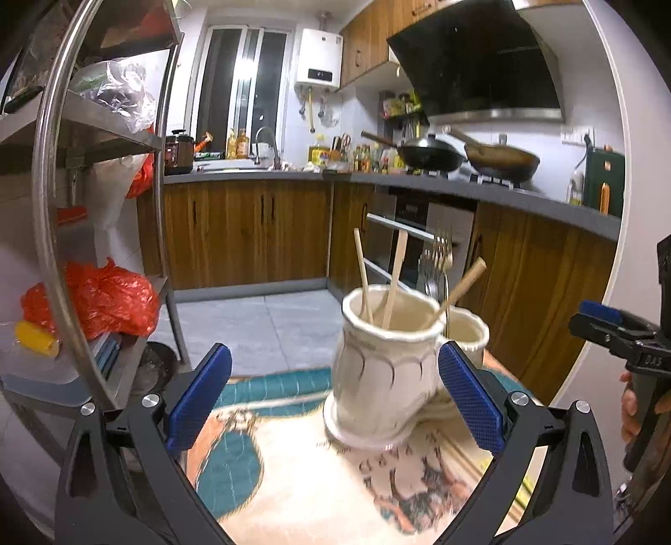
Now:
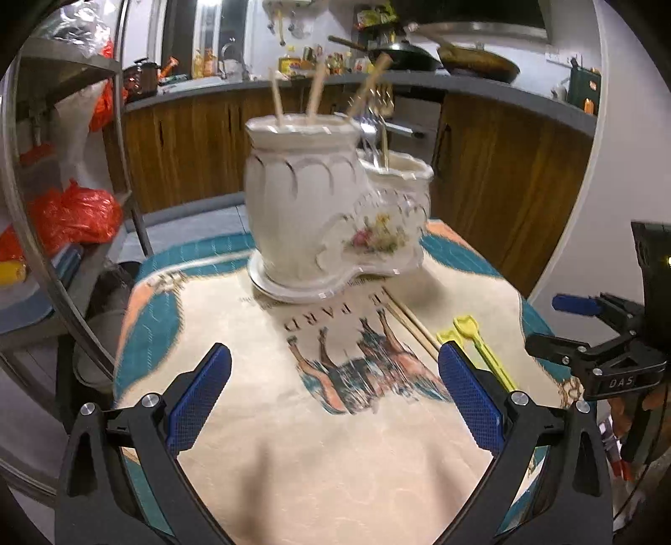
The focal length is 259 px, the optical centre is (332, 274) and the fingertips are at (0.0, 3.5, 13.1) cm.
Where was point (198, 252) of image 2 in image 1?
[267, 390]
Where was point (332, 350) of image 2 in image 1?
[401, 486]
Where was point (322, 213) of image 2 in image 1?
[411, 395]
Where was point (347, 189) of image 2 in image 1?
[430, 372]
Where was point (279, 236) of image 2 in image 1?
[372, 409]
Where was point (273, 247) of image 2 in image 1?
[362, 414]
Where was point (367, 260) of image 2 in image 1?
[428, 408]
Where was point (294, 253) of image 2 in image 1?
[380, 421]
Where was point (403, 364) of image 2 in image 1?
[455, 491]
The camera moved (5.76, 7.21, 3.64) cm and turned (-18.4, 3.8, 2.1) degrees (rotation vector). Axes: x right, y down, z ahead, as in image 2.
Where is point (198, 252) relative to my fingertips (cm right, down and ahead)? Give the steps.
In image 1: (267, 390)
Lens distortion: too large to triangulate
Depth by eye ~ 26.1 cm
Right of the camera ~ -14.9 cm
Down from the camera ~ -2.5 cm
From the fingertips = (right, down, depth) - fingertips = (-14.9, -2.5, 26.1) - (0.0, 3.5, 13.1) = (-14.9, -6.0, 13.0) cm
Is that point where the fingertips would close? no
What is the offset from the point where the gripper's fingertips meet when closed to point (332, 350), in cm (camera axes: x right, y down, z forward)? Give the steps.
In image 1: (401, 486)
Lens distortion: too large to triangulate
Depth by eye ~ 19.8 cm
Right of the camera = (x - centre x) * depth / focal length = (332 - 332) * 19.8 / 259 = 0.0 cm
Down from the camera = (y - centre y) * depth / focal length = (350 - 274) * 19.8 / 259 = 5.8 cm
From the fingertips = (right, down, depth) - fingertips = (0.0, 5.8, 19.8) - (0.0, 3.5, 13.1) = (0.0, 2.3, 6.7) cm
Is that point where the fingertips would close? no
